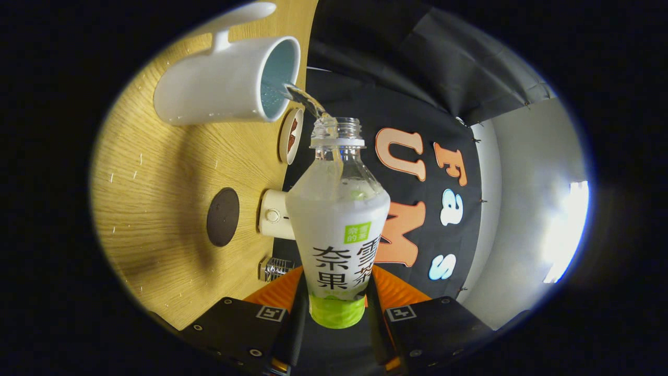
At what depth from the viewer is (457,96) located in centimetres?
80.2

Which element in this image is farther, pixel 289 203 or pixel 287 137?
pixel 287 137

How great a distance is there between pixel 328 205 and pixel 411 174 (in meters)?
0.84

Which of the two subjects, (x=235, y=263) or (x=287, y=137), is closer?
(x=235, y=263)

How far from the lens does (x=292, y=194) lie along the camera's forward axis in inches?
3.33

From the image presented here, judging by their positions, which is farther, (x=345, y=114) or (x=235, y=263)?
(x=345, y=114)

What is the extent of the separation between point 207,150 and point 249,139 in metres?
0.11

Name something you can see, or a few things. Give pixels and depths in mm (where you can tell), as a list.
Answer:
- bottle (338, 219): 75 mm
- cup (229, 84): 47 mm
- bench (156, 172)

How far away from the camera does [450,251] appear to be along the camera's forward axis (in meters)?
0.86

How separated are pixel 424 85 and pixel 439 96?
16.7 centimetres

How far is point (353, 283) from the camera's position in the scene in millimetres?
96

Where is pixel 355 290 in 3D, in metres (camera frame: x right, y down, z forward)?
(0.011, 0.076, 0.100)

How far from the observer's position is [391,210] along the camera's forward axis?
0.74 meters

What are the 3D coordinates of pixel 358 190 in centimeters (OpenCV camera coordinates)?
(0.9, -0.2, 8.0)

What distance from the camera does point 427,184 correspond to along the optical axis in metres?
0.84

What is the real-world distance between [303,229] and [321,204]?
0.02 m

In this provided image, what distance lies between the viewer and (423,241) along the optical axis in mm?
786

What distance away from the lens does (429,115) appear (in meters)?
0.96
